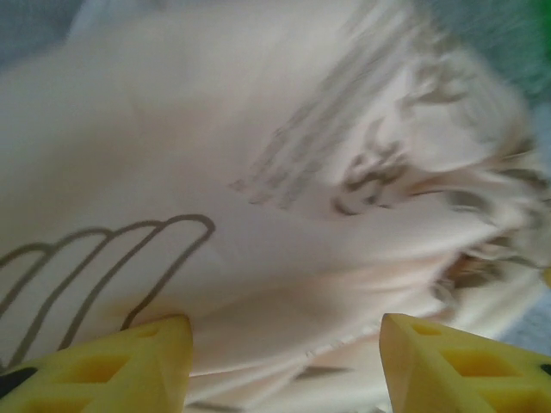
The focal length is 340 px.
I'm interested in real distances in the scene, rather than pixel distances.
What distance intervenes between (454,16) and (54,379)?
11.79 inches

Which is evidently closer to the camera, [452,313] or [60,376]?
[60,376]

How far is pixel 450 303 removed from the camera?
0.130m

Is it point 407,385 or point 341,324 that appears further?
point 341,324

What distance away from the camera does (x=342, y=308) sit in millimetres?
106

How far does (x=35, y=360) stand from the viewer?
0.219 ft

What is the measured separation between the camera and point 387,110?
0.393 ft

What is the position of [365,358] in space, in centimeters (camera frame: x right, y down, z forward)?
(3.1, 5.5, 12.2)

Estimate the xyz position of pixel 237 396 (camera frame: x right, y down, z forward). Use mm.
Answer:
(-13, 58, 102)

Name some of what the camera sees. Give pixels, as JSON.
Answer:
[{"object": "t-shirt", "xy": [259, 190]}]

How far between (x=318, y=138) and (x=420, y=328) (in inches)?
2.53

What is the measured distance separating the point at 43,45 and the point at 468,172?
0.166m

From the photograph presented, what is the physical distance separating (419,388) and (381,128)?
3.31 inches

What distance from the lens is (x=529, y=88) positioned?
310 mm

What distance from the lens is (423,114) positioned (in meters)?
0.126

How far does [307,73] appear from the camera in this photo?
110mm

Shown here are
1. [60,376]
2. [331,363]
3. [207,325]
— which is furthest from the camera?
[331,363]

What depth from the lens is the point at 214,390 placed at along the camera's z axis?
99 mm
